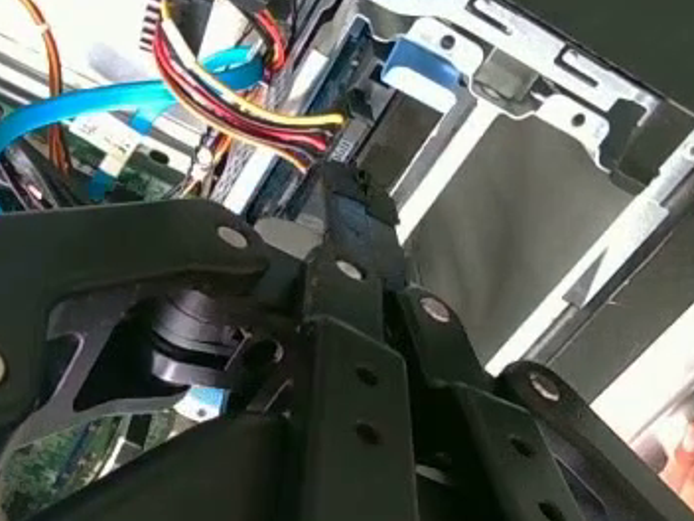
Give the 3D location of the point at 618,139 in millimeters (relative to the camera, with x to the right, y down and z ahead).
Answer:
(60, -27, 178)

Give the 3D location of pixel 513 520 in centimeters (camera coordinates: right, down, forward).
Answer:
(1.7, 2.7, 8.2)

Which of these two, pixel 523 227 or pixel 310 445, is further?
pixel 523 227

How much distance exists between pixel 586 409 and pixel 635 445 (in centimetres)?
37.6

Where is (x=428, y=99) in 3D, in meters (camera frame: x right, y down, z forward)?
(0.018, -0.035, 0.174)

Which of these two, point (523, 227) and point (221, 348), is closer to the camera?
point (221, 348)

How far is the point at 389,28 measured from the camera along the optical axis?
0.568ft

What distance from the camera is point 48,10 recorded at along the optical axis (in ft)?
1.03

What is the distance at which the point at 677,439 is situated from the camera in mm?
434

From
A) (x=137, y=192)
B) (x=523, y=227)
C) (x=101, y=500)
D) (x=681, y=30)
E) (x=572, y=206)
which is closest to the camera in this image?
(x=101, y=500)

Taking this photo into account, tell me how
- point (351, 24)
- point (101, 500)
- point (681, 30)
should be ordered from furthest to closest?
point (351, 24)
point (681, 30)
point (101, 500)

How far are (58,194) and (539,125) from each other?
0.579ft

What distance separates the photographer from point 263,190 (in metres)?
0.20

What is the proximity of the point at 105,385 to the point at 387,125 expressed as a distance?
106 millimetres

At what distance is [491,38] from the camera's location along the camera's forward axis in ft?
0.53

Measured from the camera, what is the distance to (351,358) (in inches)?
3.69

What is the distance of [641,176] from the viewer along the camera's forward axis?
177mm

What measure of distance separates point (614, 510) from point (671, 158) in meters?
0.10

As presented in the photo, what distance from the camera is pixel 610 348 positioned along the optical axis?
0.20m

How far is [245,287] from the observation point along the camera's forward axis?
0.11 meters

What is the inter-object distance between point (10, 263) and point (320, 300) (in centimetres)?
4.5

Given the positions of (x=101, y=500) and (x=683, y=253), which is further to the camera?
(x=683, y=253)
